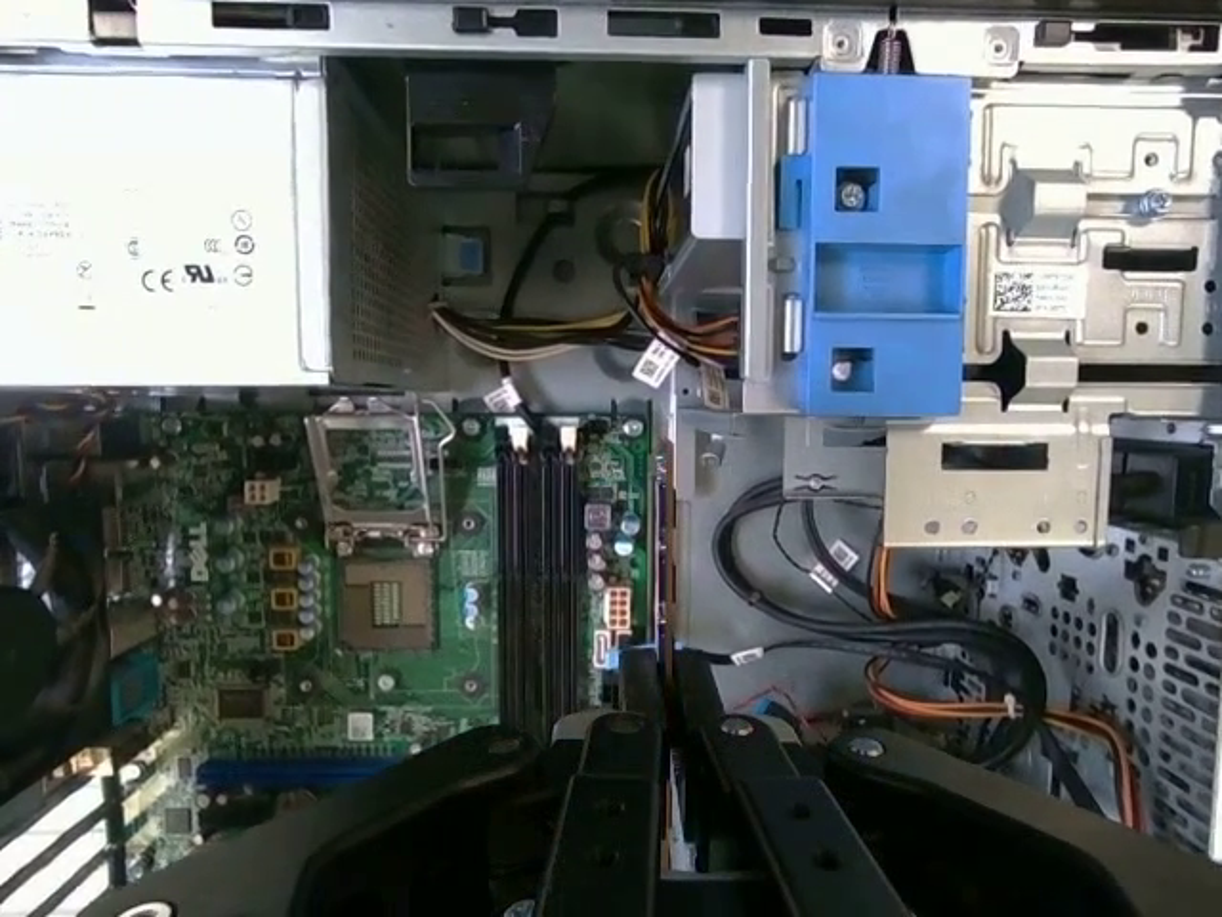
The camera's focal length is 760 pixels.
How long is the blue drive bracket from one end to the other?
I make the blue drive bracket about 8.2 cm.
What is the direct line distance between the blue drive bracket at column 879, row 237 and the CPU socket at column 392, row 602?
It comes to 25.8 cm.
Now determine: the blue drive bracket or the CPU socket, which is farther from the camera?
the CPU socket
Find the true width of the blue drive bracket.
4.5 cm, roughly.
